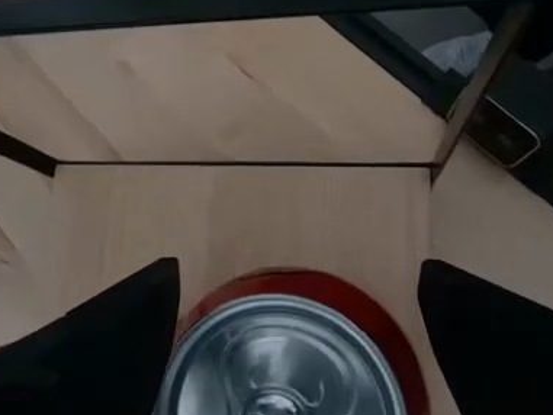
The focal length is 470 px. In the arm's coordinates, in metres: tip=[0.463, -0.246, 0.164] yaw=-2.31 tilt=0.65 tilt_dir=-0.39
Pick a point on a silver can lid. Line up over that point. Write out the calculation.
Silver can lid: pixel (282, 391)
Spot straight below the gripper: (304, 283)
Offset right in the image ≈ -0.003 m
Offset up in the image ≈ -0.022 m
Image right, in the arm's axes = (cos(yaw), sin(yaw)) = (cos(-2.31), sin(-2.31)) = (-0.674, -0.739)
Image up, in the arm's axes = (-sin(yaw), cos(yaw)) = (0.739, -0.674)
Move = offset right × image right + offset up × image up = -0.003 × (-0.674, -0.739) + (-0.022) × (0.739, -0.674) = (-0.014, 0.017) m
New position = tip + move = (0.463, -0.246) + (-0.014, 0.017) = (0.449, -0.229) m
Distance to move = √((-0.014)² + 0.017²) = 0.022 m
Lined up before the move (within 0.02 m)? 0.022 ≥ 0.02, so no
